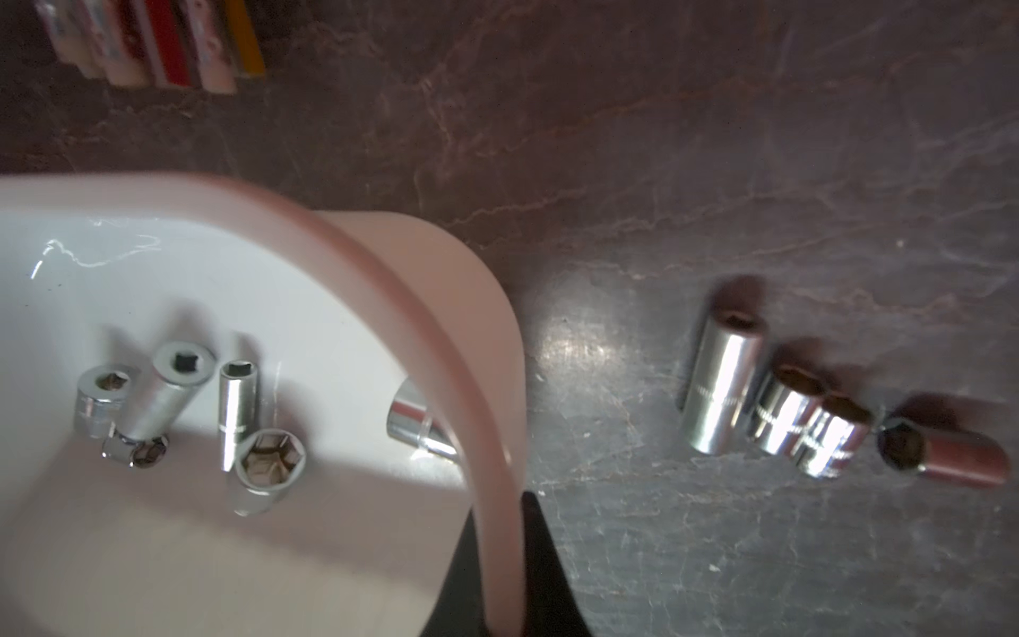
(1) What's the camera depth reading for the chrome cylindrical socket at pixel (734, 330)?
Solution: 11.0 centimetres
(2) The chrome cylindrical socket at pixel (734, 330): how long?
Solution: 4.9 centimetres
